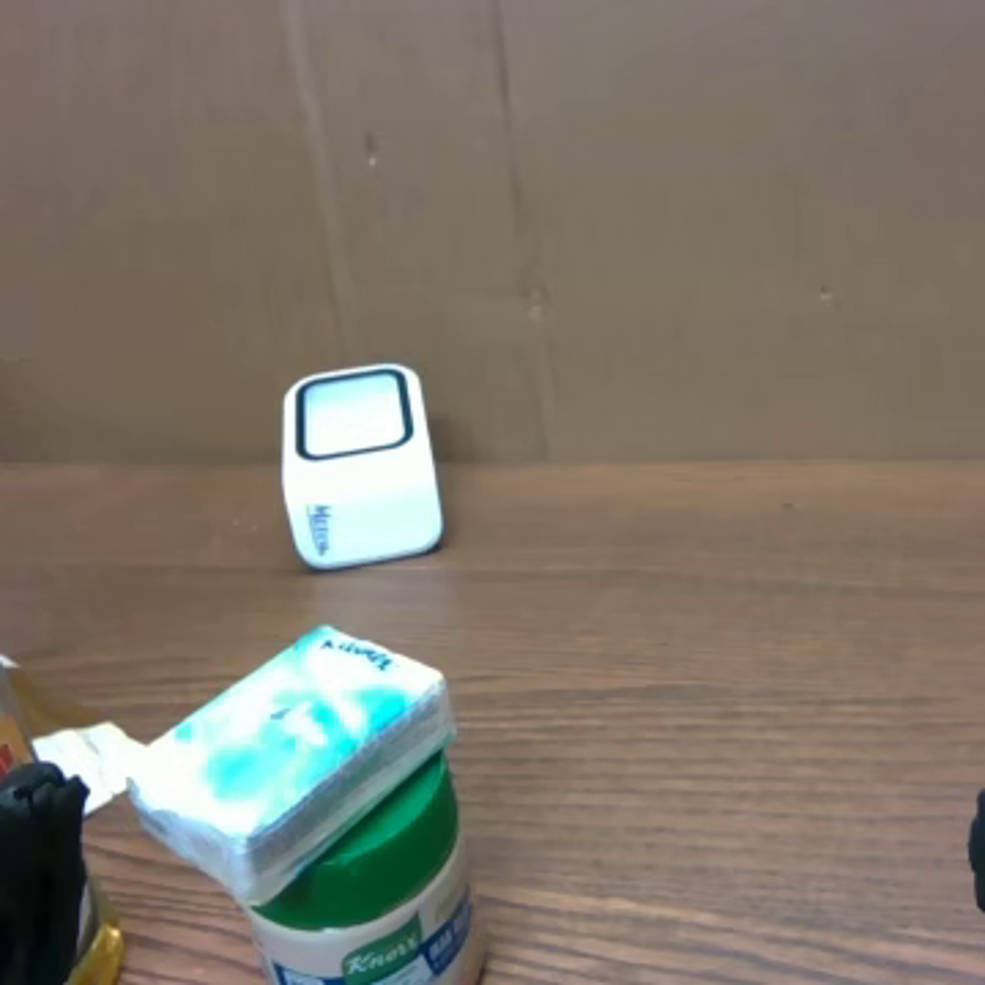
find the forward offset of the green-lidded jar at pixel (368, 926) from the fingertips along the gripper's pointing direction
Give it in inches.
3.6 in
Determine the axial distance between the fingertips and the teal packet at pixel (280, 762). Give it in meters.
0.101 m
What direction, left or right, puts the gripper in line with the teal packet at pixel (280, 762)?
left
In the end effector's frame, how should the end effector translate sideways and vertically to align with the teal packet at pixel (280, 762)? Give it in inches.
left: 2.7 in / down: 3.3 in
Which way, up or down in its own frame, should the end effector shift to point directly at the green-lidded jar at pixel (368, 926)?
down
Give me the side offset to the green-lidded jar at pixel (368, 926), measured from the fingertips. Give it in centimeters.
left: 4.9 cm
